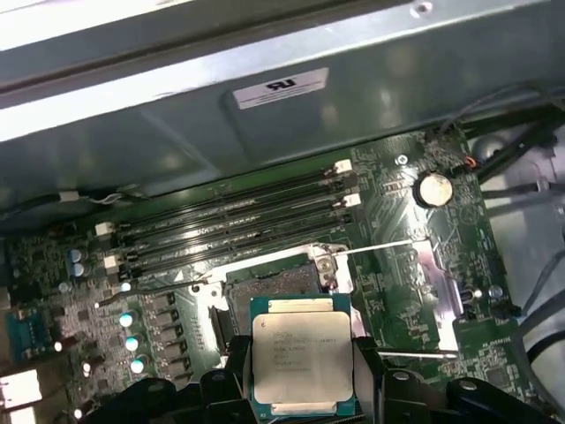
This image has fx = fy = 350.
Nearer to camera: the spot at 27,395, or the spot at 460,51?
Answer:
spot at 460,51
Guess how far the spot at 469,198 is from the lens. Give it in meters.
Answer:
0.219
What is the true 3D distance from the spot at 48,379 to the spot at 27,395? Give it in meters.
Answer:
0.012
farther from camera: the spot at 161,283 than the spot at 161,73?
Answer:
yes
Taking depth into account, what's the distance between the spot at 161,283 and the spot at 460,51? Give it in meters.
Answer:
0.196
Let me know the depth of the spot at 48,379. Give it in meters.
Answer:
0.200
